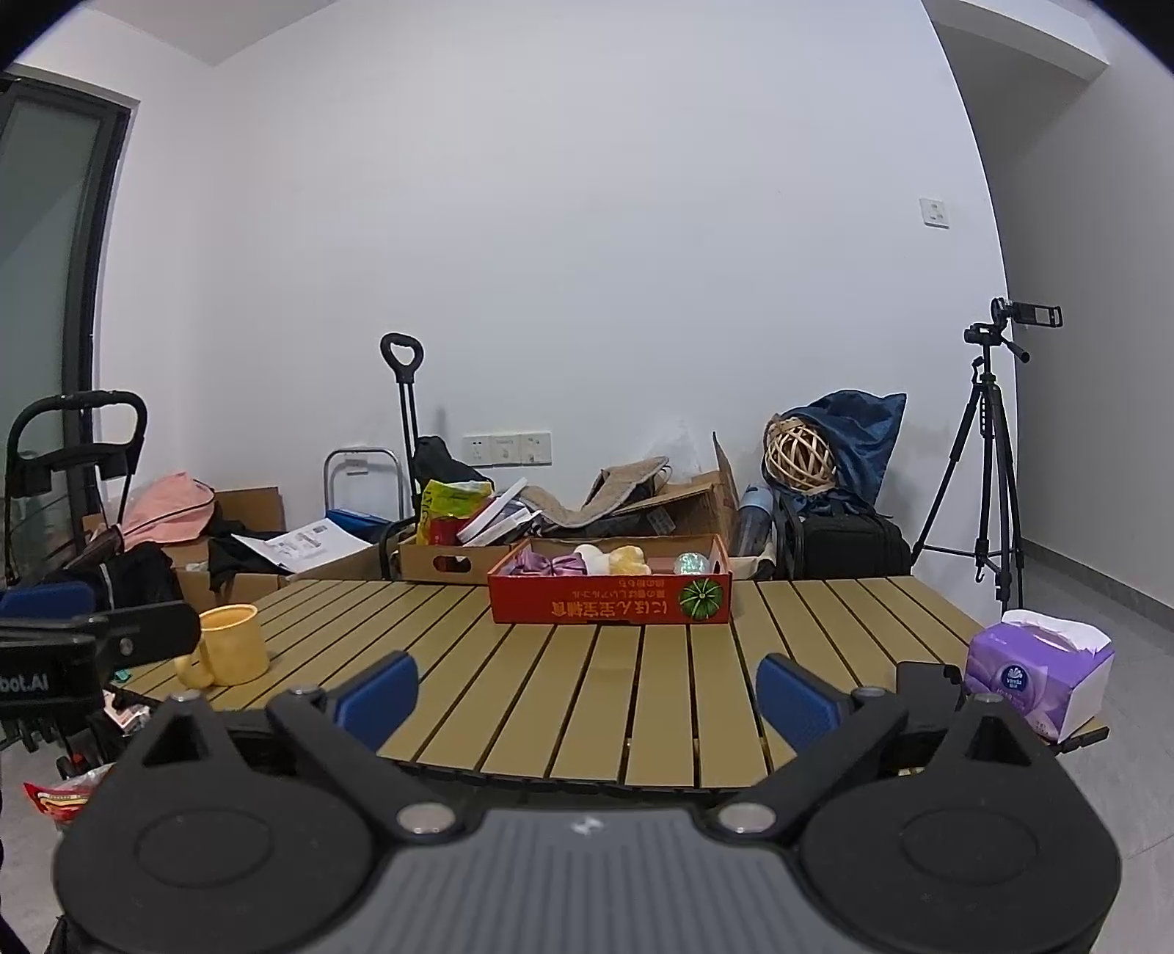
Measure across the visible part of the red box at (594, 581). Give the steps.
True size ~ 32.6 cm
Endpoints: (489, 585), (731, 578)
Size in pixels = sqrt((731 - 489)**2 + (585 - 578)**2) = 242 px
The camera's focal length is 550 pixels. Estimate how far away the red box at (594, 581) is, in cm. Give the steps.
Distance = focal length * true size / size in pixels = 550 * 32.6 / 242 = 74.1 cm
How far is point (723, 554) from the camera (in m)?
0.79
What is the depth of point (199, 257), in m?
1.54
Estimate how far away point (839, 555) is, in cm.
102.2
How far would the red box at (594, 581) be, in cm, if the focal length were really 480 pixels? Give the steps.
Distance = focal length * true size / size in pixels = 480 * 32.6 / 242 = 64.7 cm
